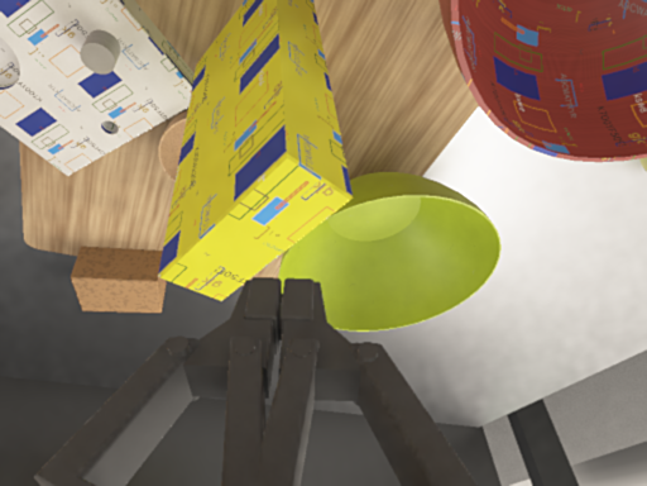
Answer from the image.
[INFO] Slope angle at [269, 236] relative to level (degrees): 0°
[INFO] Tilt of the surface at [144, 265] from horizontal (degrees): 90°
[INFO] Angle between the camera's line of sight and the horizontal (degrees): 40°
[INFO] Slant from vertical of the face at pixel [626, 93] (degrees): 20°
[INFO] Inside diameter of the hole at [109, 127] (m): 0.010 m
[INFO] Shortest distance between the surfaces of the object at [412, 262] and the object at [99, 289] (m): 0.110 m
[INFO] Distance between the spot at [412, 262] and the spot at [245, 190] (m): 0.270 m
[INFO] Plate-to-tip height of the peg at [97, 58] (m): 0.014 m
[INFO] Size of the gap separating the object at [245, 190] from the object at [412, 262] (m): 0.065 m
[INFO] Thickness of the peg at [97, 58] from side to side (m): 0.016 m
